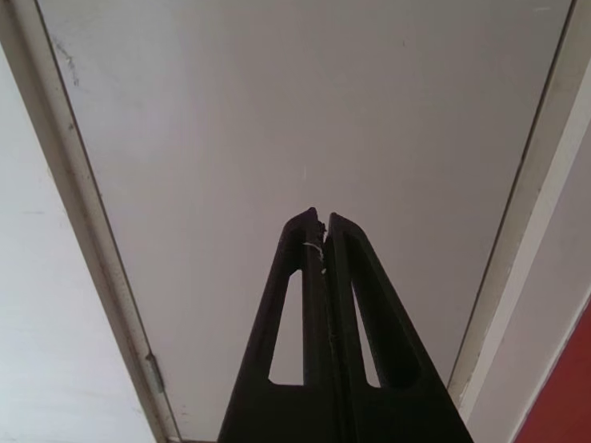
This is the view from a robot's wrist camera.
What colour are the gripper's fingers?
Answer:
Black.
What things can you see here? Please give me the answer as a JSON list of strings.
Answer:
["gripper", "door", "door frame", "hinge", "wall"]
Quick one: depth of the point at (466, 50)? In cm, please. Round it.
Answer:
approx. 52 centimetres
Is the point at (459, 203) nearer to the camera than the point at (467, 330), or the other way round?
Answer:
the point at (459, 203)
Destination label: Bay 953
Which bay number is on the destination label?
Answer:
The destination label says bay 953.
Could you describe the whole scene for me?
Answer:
A gripper with two fingers points towards a plain, closed door set in a frame. There is a bright wall on the left, and a patch of stronger colour shows at the lower right edge.
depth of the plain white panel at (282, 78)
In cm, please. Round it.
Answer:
approx. 54 centimetres
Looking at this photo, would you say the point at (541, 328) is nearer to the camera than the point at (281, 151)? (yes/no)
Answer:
no
